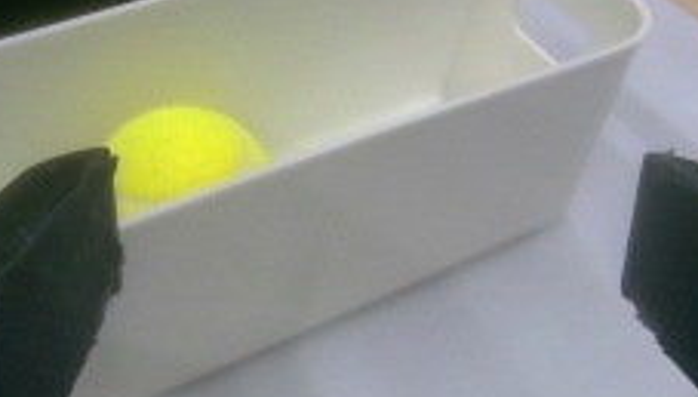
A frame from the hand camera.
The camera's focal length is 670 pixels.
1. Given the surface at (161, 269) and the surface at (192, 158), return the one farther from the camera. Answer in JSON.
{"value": "surface at (192, 158)"}
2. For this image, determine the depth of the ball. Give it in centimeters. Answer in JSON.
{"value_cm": 21.7}
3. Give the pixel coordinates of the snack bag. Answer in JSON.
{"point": null}
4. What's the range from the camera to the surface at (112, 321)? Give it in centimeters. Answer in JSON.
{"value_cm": 18.2}
